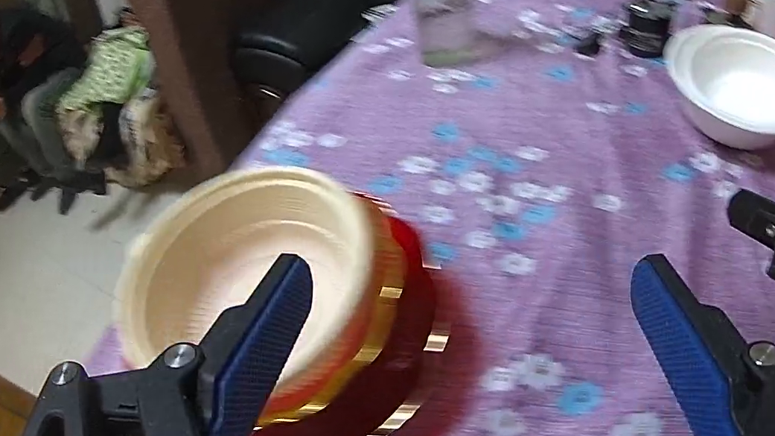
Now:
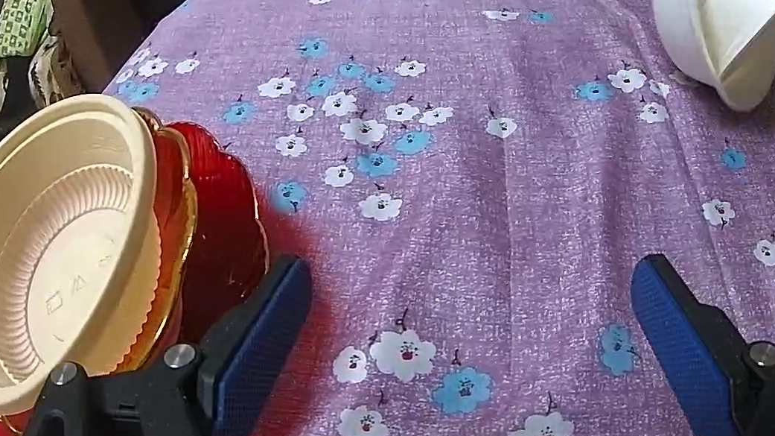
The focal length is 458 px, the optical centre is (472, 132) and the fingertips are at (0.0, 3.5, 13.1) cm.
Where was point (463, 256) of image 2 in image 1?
[581, 300]
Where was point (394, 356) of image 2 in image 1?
[530, 372]
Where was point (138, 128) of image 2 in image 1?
[351, 198]
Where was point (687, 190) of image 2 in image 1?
[753, 251]
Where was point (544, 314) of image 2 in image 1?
[641, 343]
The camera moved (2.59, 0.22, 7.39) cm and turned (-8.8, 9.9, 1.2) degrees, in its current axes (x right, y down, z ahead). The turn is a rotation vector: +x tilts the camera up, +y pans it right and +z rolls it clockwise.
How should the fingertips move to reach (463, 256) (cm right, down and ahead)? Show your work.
Same point in image 1: (581, 300)
Lens distortion: too large to triangulate
Depth by eye ~ 21.3 cm
Right of the camera ~ -0.5 cm
Down from the camera ~ 5.9 cm
From the fingertips = (right, down, depth) - fingertips = (-0.5, 5.9, 21.3) - (0.0, 3.5, 13.1) = (-0.5, 2.4, 8.2) cm
Between the fingers? no
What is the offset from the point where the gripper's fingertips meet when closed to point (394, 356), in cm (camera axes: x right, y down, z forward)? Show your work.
Same point in image 1: (530, 372)
Lens distortion: too large to triangulate
Depth by eye ~ 17.5 cm
Right of the camera ~ -3.3 cm
Down from the camera ~ 9.5 cm
From the fingertips = (right, down, depth) - fingertips = (-3.3, 9.5, 17.5) - (0.0, 3.5, 13.1) = (-3.3, 6.0, 4.4) cm
Between the fingers? no
